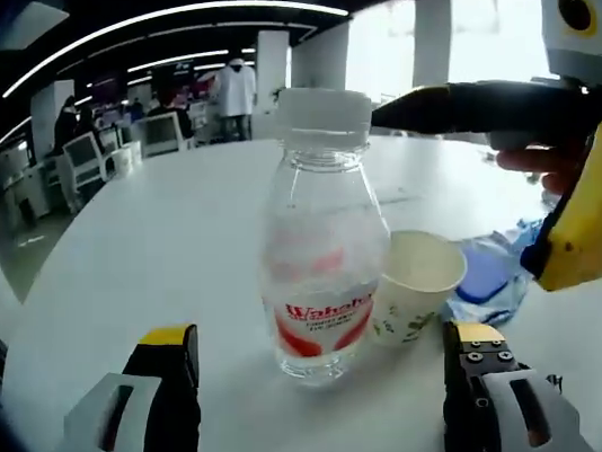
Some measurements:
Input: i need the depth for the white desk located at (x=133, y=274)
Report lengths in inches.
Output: roughly 9in
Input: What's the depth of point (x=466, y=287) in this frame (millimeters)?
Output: roughly 201mm
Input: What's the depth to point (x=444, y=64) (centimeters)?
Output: roughly 190cm
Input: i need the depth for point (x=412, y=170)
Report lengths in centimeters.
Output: roughly 57cm
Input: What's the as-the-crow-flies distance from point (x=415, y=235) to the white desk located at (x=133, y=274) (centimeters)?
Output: roughly 31cm
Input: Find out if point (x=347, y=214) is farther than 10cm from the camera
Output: no
